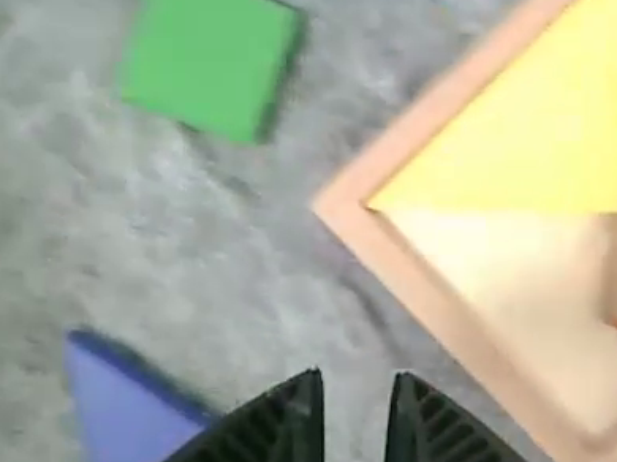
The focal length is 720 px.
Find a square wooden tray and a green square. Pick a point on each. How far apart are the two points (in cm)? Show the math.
Square wooden tray: pixel (442, 299), depth ≈ 19.5 cm
Green square: pixel (206, 51), depth ≈ 17.8 cm
Gap across the image ≈ 8.7 cm
Depth gap = 19.5 − 17.8 = 1.7 cm
Distance = √(gap across the image² + depth gap²) = √(8.7² + 1.7²) = 8.9 cm
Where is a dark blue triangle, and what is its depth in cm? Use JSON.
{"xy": [124, 416], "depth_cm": 19.4}
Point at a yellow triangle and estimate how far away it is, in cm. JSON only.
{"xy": [552, 121], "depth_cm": 18.4}
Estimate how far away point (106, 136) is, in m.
0.186
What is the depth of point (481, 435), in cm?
10.7
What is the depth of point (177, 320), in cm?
19.7
